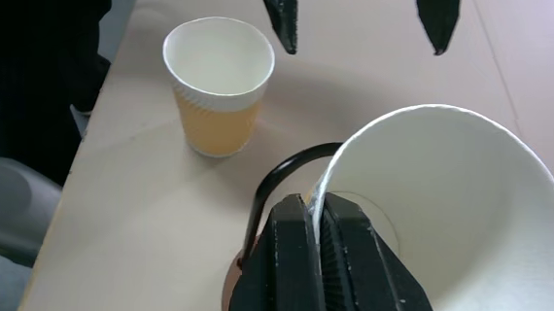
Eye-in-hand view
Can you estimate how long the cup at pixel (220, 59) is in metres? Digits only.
0.096

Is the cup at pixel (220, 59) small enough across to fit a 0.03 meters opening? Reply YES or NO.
NO

